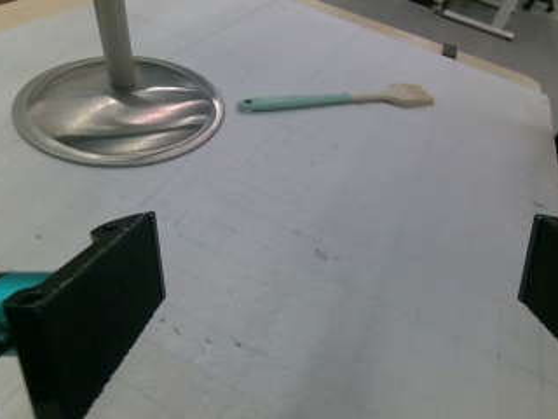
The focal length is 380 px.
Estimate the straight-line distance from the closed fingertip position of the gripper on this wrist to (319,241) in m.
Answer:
0.13

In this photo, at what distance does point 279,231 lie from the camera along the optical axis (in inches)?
9.45

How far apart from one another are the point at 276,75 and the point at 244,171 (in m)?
0.15

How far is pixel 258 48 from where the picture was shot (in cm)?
40.7

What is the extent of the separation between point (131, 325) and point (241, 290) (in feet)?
0.42

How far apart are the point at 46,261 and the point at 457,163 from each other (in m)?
0.31

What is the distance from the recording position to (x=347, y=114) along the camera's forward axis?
1.135 ft

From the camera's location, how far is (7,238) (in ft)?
0.69

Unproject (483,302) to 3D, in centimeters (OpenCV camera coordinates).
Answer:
(12.6, 5.7, 22.4)

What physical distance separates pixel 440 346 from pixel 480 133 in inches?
9.67

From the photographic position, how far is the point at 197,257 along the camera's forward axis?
0.717ft

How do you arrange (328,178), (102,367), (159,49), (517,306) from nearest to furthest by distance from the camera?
(102,367) < (517,306) < (328,178) < (159,49)

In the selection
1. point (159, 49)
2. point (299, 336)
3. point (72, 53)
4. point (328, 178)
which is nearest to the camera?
point (299, 336)

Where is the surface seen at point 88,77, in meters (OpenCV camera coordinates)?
(-0.152, -0.105, 0.311)

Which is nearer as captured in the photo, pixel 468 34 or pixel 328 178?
pixel 328 178

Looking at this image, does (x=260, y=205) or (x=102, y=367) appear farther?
(x=260, y=205)

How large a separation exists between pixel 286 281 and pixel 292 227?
0.04 m

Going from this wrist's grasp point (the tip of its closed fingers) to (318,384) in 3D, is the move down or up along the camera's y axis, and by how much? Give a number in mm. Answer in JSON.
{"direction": "down", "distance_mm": 76}

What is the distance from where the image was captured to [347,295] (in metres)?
0.21

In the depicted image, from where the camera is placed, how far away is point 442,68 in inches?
17.71

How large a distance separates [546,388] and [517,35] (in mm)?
3183

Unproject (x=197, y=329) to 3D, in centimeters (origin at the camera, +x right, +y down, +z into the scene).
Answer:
(-4.0, 5.9, 19.0)

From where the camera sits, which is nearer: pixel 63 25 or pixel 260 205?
pixel 260 205

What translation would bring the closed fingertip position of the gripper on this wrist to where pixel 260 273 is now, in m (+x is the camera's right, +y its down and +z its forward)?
(-0.027, 0.029, 0.105)

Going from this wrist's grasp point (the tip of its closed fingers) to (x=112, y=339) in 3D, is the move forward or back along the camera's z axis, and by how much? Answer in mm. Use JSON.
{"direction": "back", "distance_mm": 38}

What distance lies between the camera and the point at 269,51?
0.41 m

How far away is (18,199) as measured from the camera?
9.00 inches
